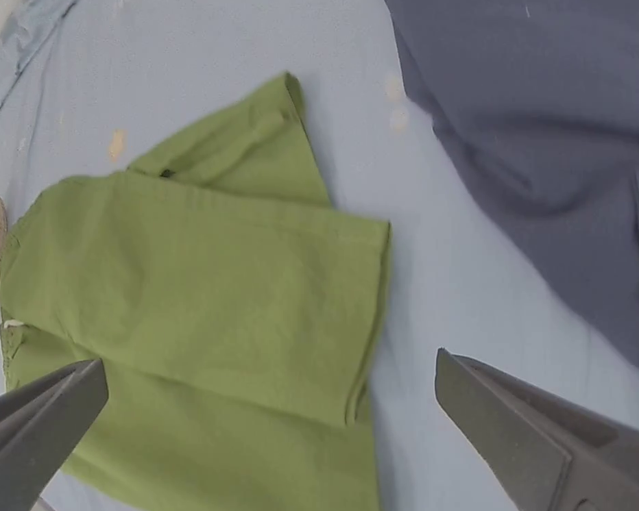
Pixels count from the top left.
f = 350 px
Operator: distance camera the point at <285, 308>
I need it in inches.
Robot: About 7.0 inches.
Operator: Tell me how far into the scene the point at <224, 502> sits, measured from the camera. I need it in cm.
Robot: Estimated at 17.8 centimetres.
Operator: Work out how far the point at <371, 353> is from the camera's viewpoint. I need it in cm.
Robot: Roughly 15.3 centimetres from the viewpoint.
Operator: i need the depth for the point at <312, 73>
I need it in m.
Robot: Its depth is about 0.197 metres.
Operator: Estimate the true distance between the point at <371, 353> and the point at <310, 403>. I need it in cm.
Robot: About 3.5 centimetres, straight-line.
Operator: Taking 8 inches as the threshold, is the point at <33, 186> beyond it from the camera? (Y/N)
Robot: Y
